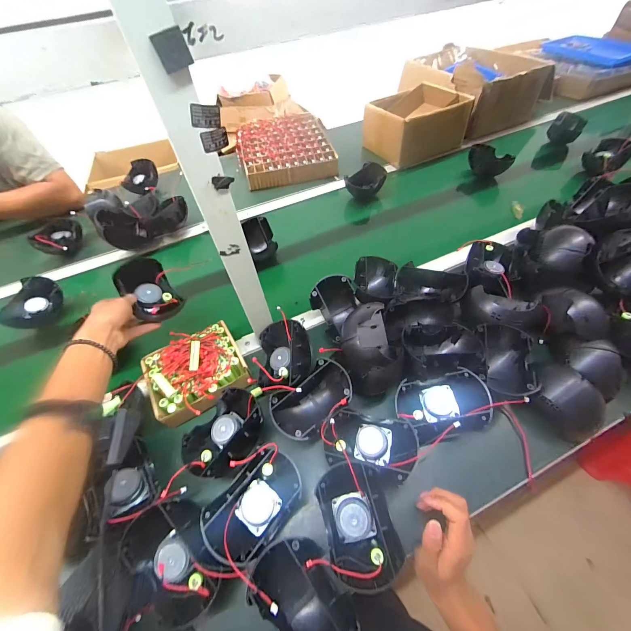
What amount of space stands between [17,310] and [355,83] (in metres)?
2.195

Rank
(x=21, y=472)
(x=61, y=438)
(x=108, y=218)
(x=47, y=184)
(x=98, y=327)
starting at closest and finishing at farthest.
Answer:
(x=21, y=472) → (x=61, y=438) → (x=98, y=327) → (x=108, y=218) → (x=47, y=184)

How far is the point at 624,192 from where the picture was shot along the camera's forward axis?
2.100 feet

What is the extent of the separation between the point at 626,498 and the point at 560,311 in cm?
95.6

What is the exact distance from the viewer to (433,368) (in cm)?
48.7

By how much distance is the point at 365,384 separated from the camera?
0.477m

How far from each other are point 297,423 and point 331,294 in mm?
269

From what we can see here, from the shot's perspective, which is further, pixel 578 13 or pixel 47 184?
pixel 578 13

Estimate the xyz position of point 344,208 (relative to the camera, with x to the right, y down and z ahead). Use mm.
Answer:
(92, -347, 944)

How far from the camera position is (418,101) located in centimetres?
104.8

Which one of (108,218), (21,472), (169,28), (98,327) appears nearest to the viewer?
(169,28)

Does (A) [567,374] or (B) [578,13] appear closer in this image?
(A) [567,374]

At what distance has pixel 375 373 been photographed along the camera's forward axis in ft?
1.539

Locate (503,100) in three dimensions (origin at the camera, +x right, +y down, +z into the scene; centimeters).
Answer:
(67.4, -77.0, 104.4)

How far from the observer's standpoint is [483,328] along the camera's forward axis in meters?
0.507

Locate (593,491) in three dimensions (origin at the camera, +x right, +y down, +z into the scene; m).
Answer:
(0.972, 0.616, 1.019)

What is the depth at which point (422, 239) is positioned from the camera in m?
1.032

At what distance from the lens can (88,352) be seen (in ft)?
1.240

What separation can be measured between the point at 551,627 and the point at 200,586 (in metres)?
1.120

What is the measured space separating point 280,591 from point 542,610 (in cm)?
100.9

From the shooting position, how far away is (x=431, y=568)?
34.8 centimetres

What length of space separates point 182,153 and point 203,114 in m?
0.043

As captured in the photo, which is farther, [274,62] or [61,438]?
[274,62]
